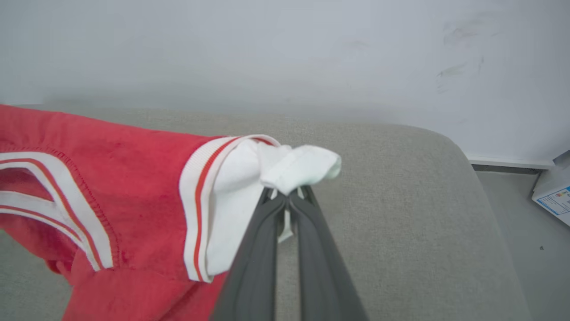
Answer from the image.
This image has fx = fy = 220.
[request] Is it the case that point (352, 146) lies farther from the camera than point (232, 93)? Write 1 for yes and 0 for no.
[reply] 0
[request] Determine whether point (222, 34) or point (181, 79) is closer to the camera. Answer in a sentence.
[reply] Measured from the camera, the closer of point (222, 34) and point (181, 79) is point (222, 34).
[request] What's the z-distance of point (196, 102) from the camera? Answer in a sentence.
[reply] The distance between the lens and point (196, 102) is 23.1 inches.
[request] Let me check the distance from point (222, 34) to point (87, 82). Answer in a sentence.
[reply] As the crow flies, point (222, 34) to point (87, 82) is 16.3 inches.
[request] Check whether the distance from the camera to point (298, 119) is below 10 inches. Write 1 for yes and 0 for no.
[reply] 0
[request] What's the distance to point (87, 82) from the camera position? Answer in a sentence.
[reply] The estimated depth of point (87, 82) from the camera is 21.7 inches.
